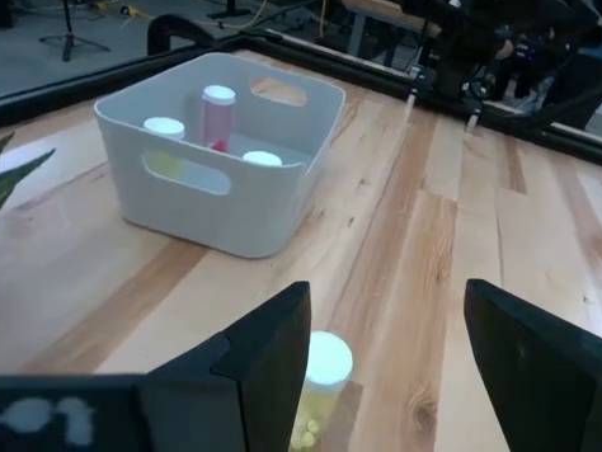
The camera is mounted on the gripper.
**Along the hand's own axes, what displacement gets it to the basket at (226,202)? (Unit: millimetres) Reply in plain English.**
Using the gripper's own axes, the move from the fingertips to the basket at (226,202) is 95 millimetres left, 20 millimetres down and 161 millimetres forward.

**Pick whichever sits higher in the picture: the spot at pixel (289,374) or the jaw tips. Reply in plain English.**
In the picture, the jaw tips appear higher than the spot at pixel (289,374).

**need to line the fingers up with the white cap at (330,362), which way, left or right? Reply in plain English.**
The white cap at (330,362) lies to the gripper's left.

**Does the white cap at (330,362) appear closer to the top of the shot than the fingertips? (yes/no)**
No.

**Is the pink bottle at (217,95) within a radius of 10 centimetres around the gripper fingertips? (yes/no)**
no

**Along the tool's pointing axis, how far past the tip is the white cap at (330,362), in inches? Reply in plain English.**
Depth-wise, along the approach, the white cap at (330,362) lies in front of the fingers by 2.1 inches.

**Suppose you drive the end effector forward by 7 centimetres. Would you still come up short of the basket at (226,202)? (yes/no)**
yes

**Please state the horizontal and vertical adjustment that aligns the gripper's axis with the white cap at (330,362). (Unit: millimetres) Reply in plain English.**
Aligning the claw with the white cap at (330,362) in the gripper's own frame takes 21 millimetres left and 61 millimetres down.

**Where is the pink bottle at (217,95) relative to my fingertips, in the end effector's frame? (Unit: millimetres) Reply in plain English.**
The hand-frame displacement from the fingertips to the pink bottle at (217,95) is 133 millimetres left, 42 millimetres up and 284 millimetres forward.

